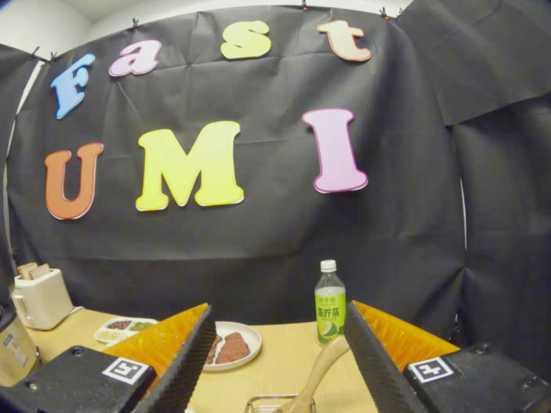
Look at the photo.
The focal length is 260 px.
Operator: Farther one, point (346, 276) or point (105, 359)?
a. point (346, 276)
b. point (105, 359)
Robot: a.
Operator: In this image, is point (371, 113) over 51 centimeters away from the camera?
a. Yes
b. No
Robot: a.
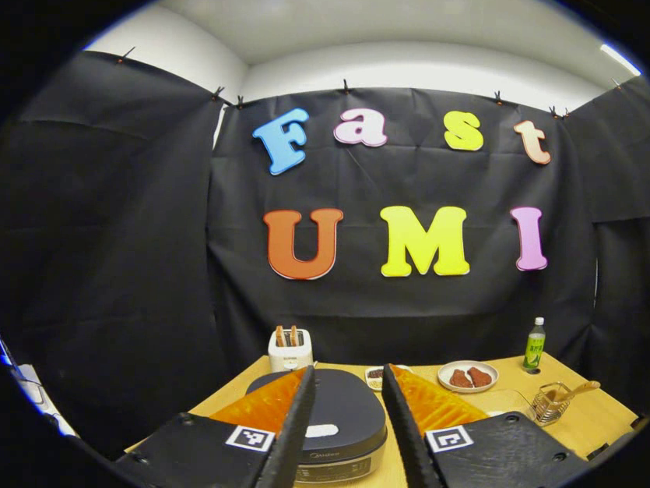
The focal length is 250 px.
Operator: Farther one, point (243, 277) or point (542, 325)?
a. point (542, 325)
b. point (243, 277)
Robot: b.
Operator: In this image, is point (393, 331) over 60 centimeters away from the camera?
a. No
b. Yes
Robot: b.
